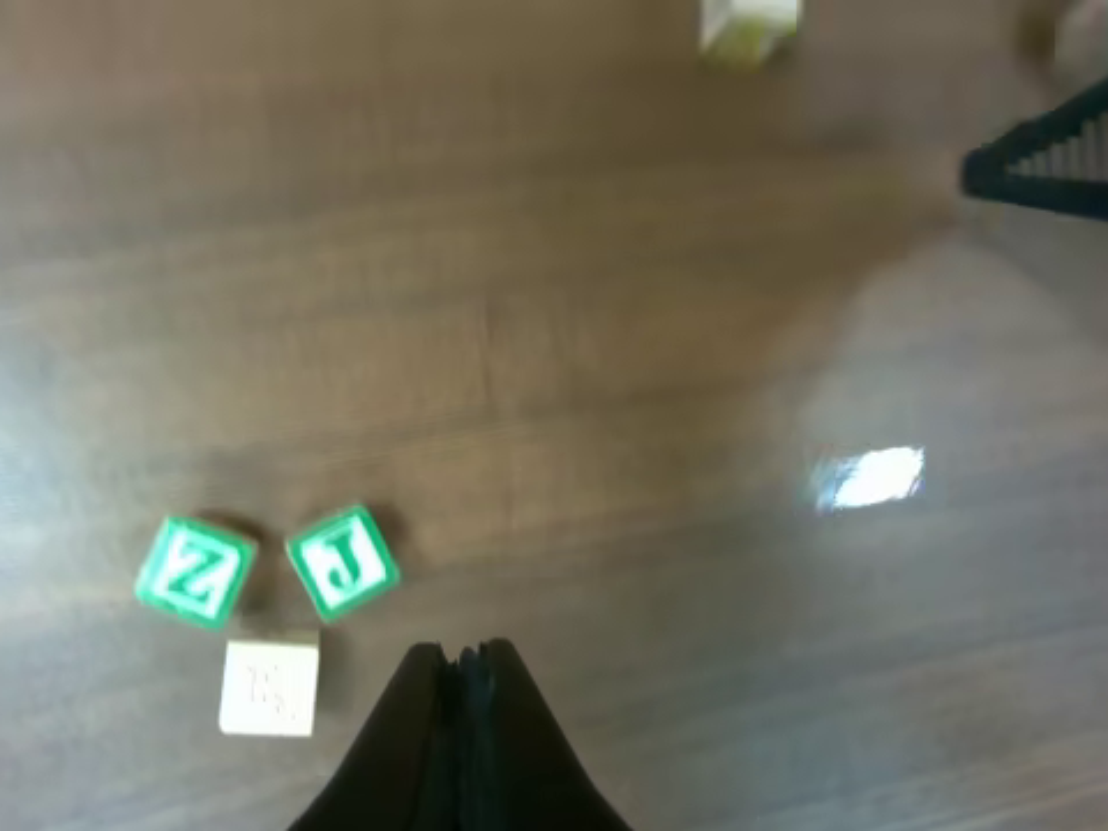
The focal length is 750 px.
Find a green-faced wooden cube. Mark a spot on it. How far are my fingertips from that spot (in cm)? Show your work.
Where the fingertips would meet: at (459, 682), depth ≈ 9.5 cm
Green-faced wooden cube: at (338, 552), depth ≈ 25.4 cm
Ahead = object depth - fingertip depth = 25.4 - 9.5 = 15.9 cm
Right of the fingertips ≈ -4.3 cm
Down from the fingertips ≈ 1.2 cm
Distance = sqrt(ahead^2 + right^2 + down^2) = sqrt(15.9^2 + (-4.3)^2 + 1.2^2) = 16.5 cm
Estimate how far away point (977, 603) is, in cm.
33.1
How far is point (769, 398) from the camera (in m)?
0.32
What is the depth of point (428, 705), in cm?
7.5
